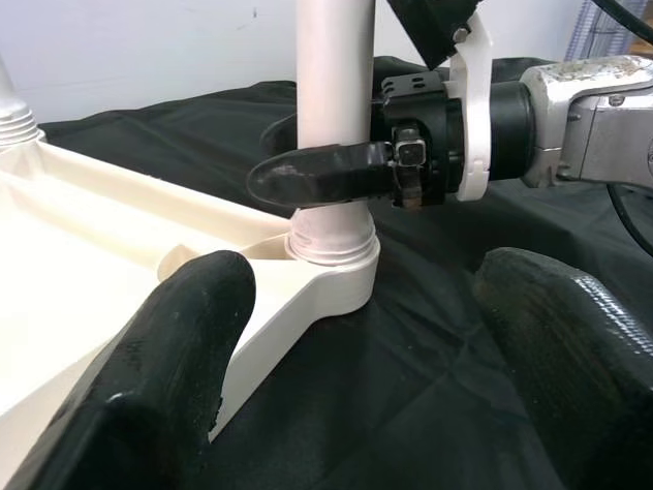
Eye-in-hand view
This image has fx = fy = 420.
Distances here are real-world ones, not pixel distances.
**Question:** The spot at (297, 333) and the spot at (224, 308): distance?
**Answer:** approx. 15.2 cm

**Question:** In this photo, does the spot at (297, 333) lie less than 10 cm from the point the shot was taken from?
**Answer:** no

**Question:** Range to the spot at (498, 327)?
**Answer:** approx. 8.9 cm

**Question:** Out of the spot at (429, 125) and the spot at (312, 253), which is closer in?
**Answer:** the spot at (429, 125)

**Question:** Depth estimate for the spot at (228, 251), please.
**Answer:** approx. 9.7 cm

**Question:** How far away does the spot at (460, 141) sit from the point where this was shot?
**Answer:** approx. 18.6 cm

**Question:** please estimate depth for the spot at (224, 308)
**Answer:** approx. 8.0 cm

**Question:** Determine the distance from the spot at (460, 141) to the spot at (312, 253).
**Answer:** approx. 9.5 cm

